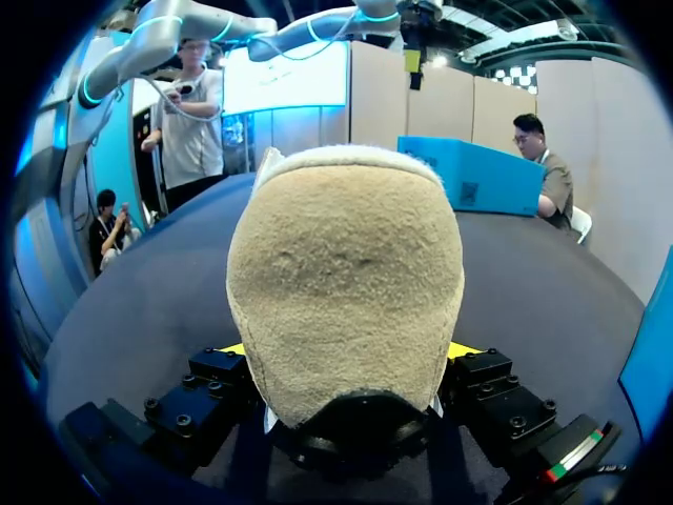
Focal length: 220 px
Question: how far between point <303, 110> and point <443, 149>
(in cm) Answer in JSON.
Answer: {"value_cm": 171.9}

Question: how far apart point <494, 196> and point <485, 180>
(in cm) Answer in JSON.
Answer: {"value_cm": 4.9}

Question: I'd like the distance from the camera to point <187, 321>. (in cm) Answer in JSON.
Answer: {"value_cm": 14.6}

